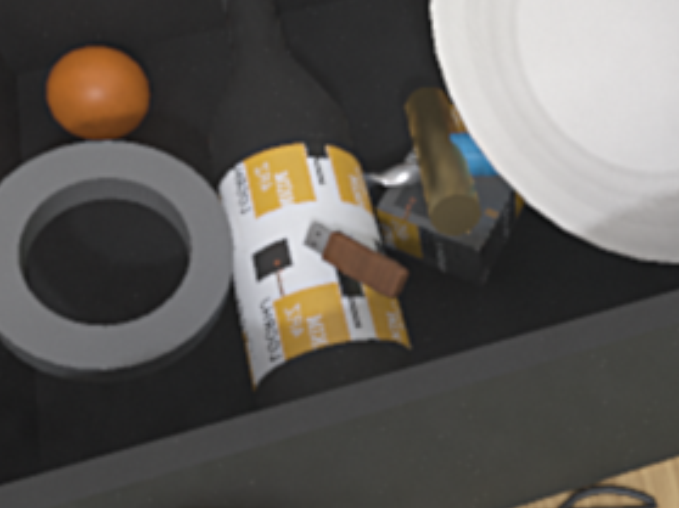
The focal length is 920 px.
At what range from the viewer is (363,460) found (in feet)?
1.154

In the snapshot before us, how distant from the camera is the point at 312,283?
1.419 ft

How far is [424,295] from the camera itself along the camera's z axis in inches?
22.14

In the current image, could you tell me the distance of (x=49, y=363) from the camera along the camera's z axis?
17.22 inches
